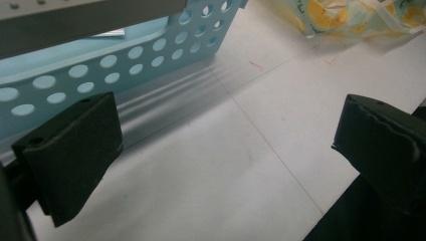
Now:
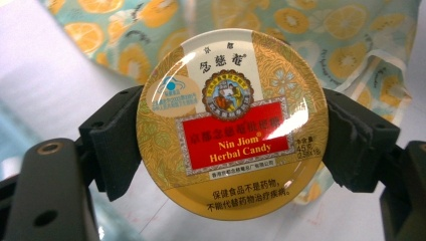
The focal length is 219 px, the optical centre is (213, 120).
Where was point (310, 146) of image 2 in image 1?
out of view
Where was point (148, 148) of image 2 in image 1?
out of view
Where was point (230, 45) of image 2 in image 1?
out of view
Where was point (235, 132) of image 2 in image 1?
out of view
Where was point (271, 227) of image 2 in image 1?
[292, 51]
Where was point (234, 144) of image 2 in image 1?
out of view
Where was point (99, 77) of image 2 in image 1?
out of view
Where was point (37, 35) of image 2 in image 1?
out of view
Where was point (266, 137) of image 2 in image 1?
out of view
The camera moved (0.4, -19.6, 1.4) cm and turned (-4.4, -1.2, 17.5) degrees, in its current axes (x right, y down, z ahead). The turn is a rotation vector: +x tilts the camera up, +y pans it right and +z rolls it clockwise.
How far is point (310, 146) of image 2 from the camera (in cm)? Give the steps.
In image 1: out of view, so can't triangulate
Depth ≈ 7.2 cm
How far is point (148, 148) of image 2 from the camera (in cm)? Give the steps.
In image 1: out of view, so can't triangulate
Depth ≈ 7.2 cm
